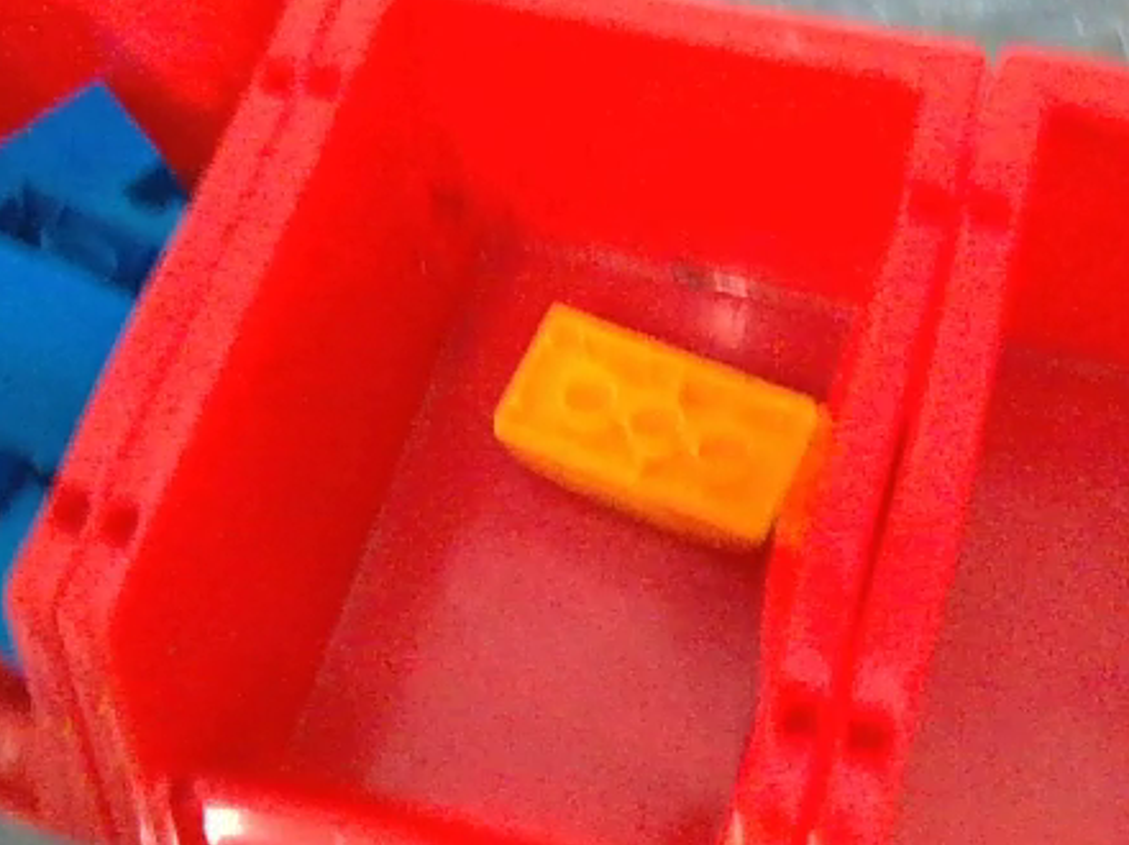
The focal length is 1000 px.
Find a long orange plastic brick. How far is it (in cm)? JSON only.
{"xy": [669, 436], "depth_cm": 21.6}
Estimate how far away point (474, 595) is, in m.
0.232
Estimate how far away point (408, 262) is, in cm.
22.2
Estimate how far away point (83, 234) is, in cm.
18.9
